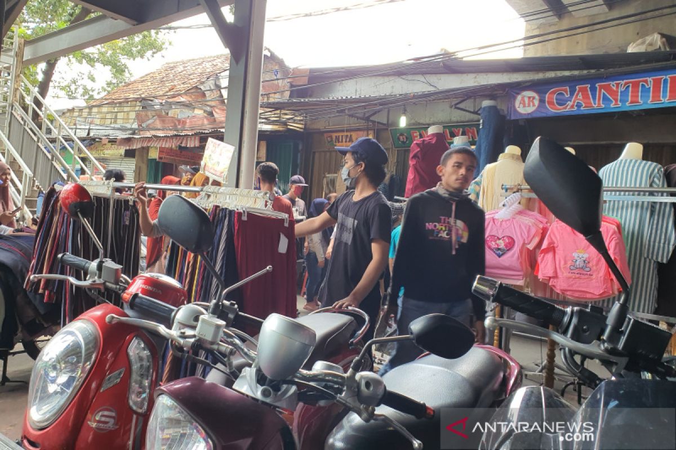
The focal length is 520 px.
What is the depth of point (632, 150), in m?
4.195
